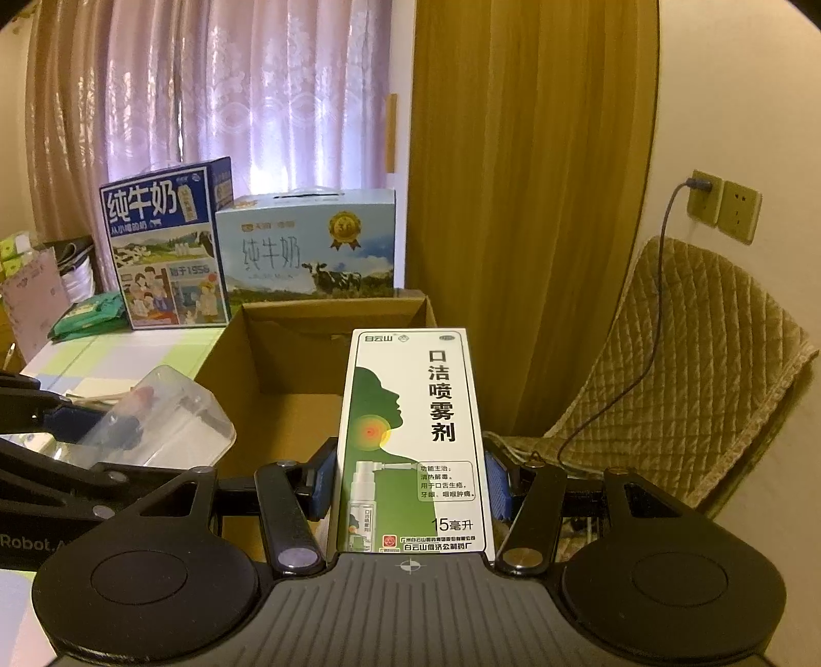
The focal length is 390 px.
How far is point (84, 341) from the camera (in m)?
0.553
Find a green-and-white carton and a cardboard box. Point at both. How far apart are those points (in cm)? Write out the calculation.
Green-and-white carton: at (411, 478), depth: about 12.2 cm
Cardboard box: at (158, 216), depth: about 48.4 cm
Difference across the image: about 46.9 cm
Depth difference = 48.4 - 12.2 = 36.2 cm
Total distance = sqrt(difference across the image^2 + depth difference^2) = sqrt(46.9^2 + 36.2^2) = 59.2 cm
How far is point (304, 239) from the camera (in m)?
0.530
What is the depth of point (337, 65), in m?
1.088
